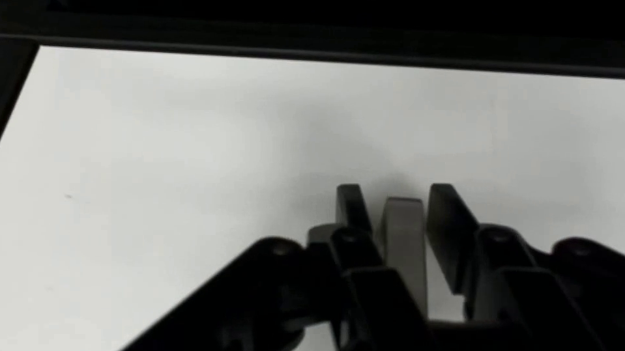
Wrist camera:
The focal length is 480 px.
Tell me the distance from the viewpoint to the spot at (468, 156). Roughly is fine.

8 in.

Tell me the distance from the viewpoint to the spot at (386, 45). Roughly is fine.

9 in.

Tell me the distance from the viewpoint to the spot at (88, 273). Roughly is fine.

7 in.

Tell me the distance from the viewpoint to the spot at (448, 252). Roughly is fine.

6 in.

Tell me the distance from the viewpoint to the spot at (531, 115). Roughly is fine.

8 in.

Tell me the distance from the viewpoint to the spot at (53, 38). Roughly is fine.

9 in.

